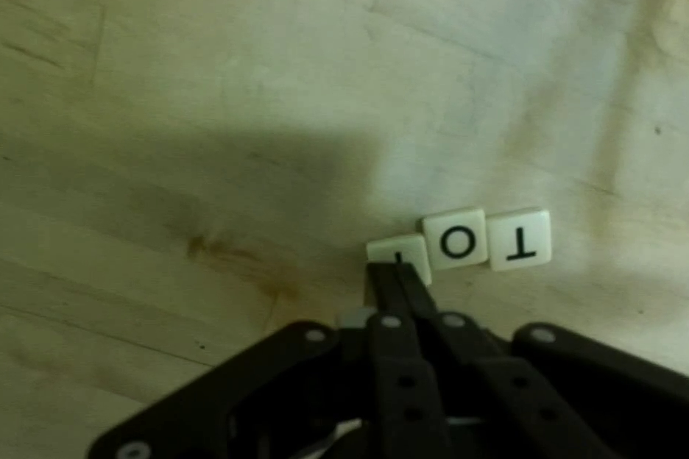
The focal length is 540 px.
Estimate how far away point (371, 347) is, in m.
0.115
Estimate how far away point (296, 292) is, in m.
0.188
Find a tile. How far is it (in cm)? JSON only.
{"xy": [519, 229], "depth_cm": 17.0}
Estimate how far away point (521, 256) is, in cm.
17.4
